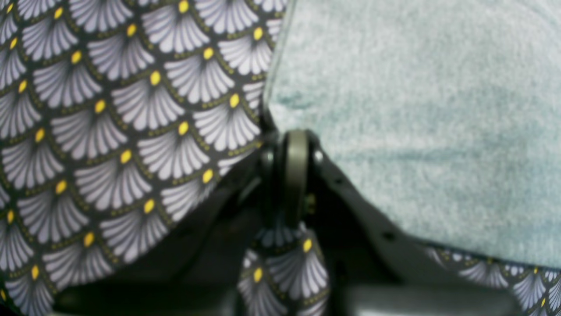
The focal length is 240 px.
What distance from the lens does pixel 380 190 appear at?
0.123m

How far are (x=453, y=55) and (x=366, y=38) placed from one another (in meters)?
0.053

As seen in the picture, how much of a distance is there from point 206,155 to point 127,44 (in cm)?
6.5

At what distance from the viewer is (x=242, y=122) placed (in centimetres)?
11.9

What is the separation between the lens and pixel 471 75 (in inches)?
5.31

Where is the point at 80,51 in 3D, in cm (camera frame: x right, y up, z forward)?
(-9.6, 5.2, 11.0)

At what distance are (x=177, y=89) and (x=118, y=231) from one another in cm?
7.1

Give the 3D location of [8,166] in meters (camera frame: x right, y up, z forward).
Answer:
(-0.124, -0.003, 0.104)

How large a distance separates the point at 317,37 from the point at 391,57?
0.137 feet

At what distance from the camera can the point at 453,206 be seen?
12.6 centimetres

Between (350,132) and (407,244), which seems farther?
(350,132)

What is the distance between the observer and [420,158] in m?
0.126

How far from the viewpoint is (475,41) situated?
137 millimetres

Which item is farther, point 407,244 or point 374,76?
point 374,76

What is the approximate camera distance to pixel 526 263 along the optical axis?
129mm

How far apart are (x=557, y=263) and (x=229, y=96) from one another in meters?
0.206

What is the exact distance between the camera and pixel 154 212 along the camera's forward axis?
0.364 ft

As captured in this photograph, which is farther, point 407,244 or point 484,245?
point 484,245

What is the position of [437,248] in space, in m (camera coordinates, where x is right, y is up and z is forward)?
(0.081, -0.047, 0.126)

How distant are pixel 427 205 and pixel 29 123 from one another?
196 millimetres

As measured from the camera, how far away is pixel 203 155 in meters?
0.115
